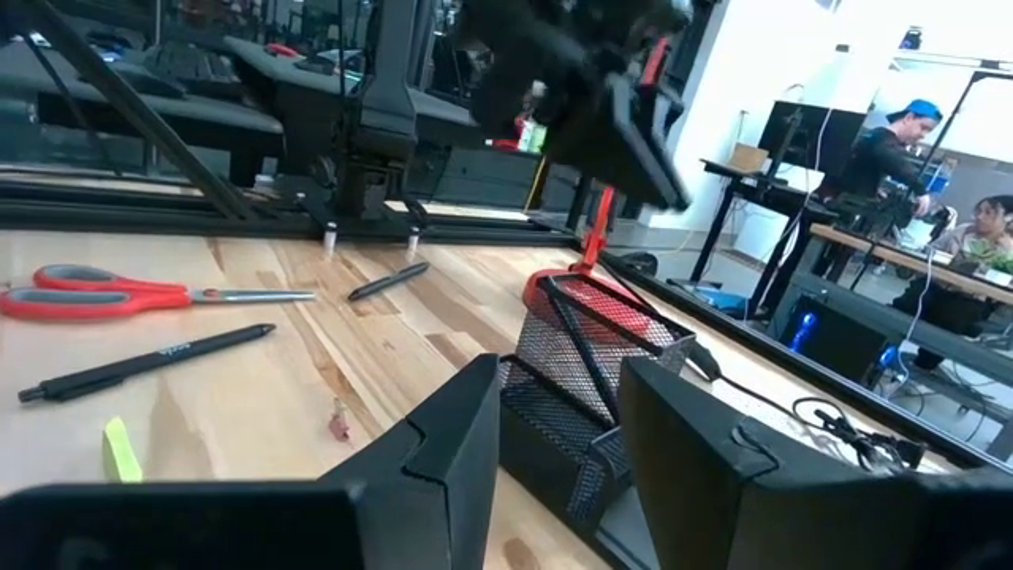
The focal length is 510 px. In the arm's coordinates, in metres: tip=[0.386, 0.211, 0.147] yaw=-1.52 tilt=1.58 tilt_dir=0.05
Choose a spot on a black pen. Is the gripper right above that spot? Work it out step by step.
Black pen: at (75, 385)
Where the gripper would land: below the picture
Offset right in the picture ~ -0.221 m
Offset up in the picture ~ 0.142 m
Picture right, in the arm's axes = (cos(yaw), sin(yaw)) = (cos(-1.52), sin(-1.52)) = (0.051, -0.999)
Picture up, in the arm's axes = (-sin(yaw), cos(yaw)) = (0.999, 0.051)
Move = offset right * picture right + offset up * picture up = -0.221 * (0.051, -0.999) + 0.142 * (0.999, 0.051) = (0.131, 0.228) m
Target = tip + move = (0.386, 0.211) + (0.131, 0.228) = (0.517, 0.439) m
Distance to move = sqrt(0.131**2 + 0.228**2) = 0.263 m
Lined up (within 0.02 m)? 0.263 >= 0.02, so no
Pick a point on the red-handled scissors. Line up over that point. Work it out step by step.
Red-handled scissors: at (79, 293)
Where the gripper would land: below the picture
Offset right in the picture ~ -0.284 m
Offset up in the picture ~ 0.227 m
Picture right, in the arm's axes = (cos(yaw), sin(yaw)) = (cos(-1.52), sin(-1.52)) = (0.051, -0.999)
Picture up, in the arm's axes = (-sin(yaw), cos(yaw)) = (0.999, 0.051)
Move = offset right * picture right + offset up * picture up = -0.284 * (0.051, -0.999) + 0.227 * (0.999, 0.051) = (0.212, 0.295) m
Target = tip + move = (0.386, 0.211) + (0.212, 0.295) = (0.598, 0.506) m
Distance to move = sqrt(0.212**2 + 0.295**2) = 0.363 m
Lined up before moving (within 0.02 m)? 0.363 >= 0.02, so no
